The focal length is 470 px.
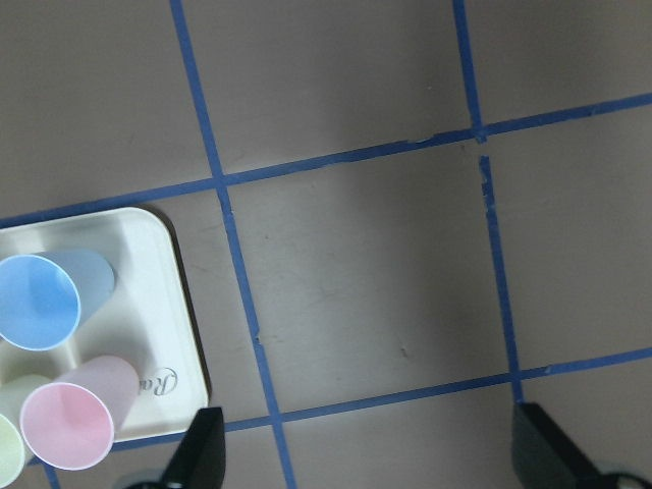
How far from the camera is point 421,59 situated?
41.5 cm

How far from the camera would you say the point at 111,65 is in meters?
0.417

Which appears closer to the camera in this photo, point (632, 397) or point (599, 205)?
point (599, 205)

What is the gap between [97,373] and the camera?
0.408m

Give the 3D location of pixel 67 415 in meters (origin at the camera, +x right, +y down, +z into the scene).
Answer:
(-0.233, 0.151, 0.420)

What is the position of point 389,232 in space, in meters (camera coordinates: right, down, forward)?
(0.057, -0.013, 0.441)

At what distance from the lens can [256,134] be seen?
426mm

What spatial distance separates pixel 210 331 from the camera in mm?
458

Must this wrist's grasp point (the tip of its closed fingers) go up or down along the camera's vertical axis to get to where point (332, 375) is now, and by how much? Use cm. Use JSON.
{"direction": "down", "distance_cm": 7.0}

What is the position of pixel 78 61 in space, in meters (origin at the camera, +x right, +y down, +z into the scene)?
(-0.221, -0.163, 0.416)

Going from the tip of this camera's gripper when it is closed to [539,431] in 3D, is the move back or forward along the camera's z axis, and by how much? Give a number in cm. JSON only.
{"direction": "back", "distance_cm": 3.4}

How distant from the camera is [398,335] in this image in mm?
458

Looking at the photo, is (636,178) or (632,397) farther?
(632,397)

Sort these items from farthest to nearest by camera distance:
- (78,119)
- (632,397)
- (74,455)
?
1. (632,397)
2. (78,119)
3. (74,455)

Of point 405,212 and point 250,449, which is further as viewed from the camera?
point 250,449

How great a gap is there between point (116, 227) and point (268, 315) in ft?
0.535

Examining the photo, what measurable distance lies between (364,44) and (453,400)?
0.347 m

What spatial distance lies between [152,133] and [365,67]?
20.0cm

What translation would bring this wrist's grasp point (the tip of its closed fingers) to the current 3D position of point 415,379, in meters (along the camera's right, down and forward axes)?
(0.073, 0.074, 0.305)

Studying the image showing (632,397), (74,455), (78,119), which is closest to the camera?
(74,455)

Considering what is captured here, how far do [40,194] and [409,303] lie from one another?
14.14 inches

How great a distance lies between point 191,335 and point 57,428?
0.436 ft

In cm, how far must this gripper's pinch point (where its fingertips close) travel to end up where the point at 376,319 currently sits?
29.7

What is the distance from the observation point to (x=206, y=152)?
1.408 ft

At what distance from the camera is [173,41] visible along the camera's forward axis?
41.3 cm

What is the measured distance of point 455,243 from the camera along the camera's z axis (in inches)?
17.40

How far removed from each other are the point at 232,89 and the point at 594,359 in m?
0.428
